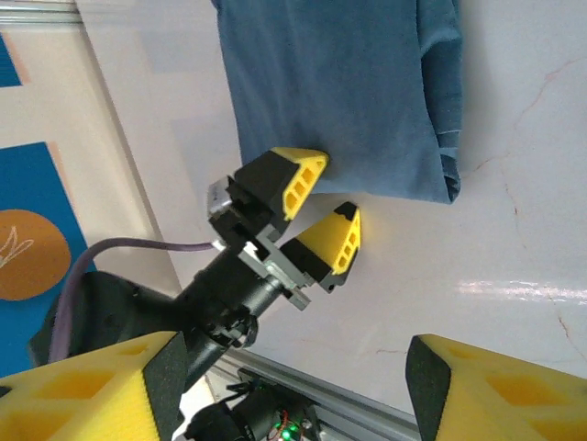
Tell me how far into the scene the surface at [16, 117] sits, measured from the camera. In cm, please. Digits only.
65.9

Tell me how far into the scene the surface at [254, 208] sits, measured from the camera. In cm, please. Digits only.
24.8

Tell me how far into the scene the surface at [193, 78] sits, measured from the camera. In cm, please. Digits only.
44.6

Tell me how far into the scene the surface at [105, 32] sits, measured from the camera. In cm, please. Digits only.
62.2

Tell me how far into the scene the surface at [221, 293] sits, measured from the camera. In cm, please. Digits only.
25.4

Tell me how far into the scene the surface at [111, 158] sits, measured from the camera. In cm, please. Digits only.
75.0

